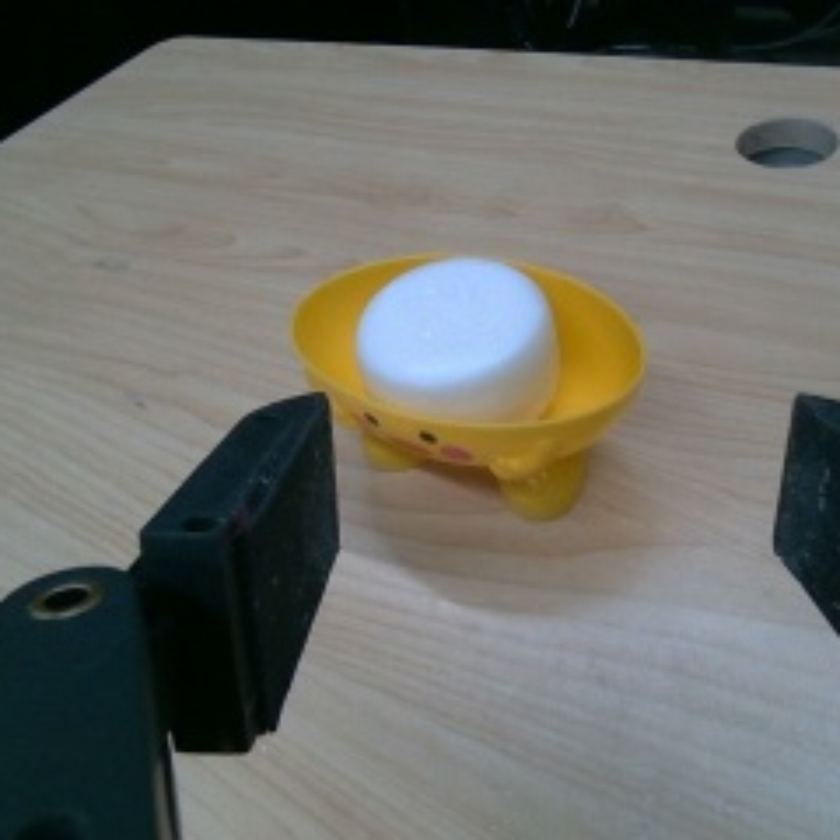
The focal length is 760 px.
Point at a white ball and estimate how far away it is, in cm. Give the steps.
Pixel: (456, 341)
Edges: (358, 341), (554, 341)
Size in pixels = 554 - 358 = 196 px
True size ≈ 6.2 cm
Depth = focal length · true size / size in pixels = 760 · 6.2 / 196 = 24.0 cm
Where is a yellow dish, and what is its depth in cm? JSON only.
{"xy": [537, 449], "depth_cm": 22.3}
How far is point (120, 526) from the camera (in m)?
0.291
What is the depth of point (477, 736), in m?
0.215
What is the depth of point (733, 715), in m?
0.207
